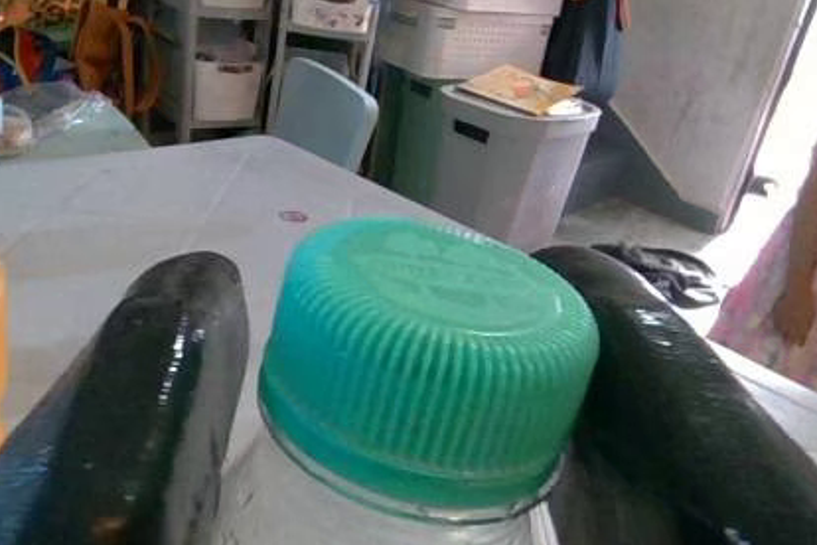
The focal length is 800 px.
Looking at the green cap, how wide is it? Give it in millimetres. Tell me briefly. The green cap has a width of 29 millimetres.
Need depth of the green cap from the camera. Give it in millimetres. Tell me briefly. The green cap appears at a camera distance of 68 millimetres.
